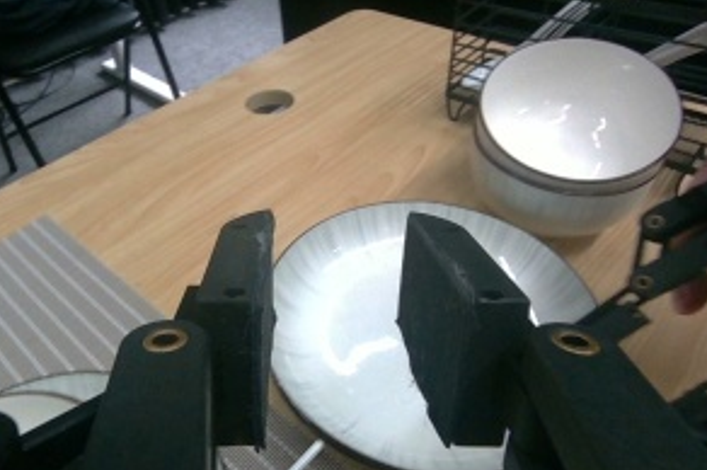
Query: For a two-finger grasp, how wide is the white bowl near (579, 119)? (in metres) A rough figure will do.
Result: 0.12 metres
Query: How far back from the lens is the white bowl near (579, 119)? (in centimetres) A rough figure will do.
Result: 32 centimetres
